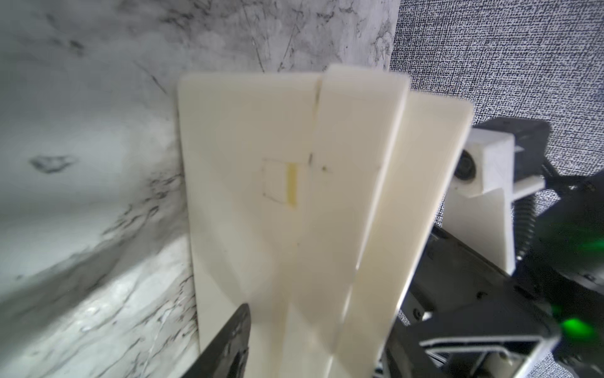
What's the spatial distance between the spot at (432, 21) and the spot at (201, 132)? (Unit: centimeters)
48.2
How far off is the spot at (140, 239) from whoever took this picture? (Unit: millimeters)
78
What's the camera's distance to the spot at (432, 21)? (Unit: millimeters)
380
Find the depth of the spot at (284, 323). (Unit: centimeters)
8.7
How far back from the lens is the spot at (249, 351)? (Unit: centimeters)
9.9
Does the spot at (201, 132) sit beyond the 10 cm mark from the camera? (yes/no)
No.
